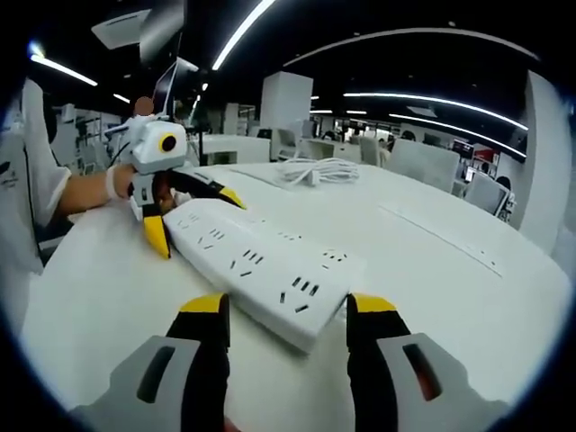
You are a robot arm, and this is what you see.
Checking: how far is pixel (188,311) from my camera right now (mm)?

Pixel (188,311) sits about 80 mm away.

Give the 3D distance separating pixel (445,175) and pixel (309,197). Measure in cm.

About 91.2 cm.

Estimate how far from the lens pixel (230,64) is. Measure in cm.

Roughly 358.5 cm.

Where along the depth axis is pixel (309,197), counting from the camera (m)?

0.374 m, roughly.

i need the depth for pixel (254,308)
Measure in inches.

Somewhere near 4.6 in.

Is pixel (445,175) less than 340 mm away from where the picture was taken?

No

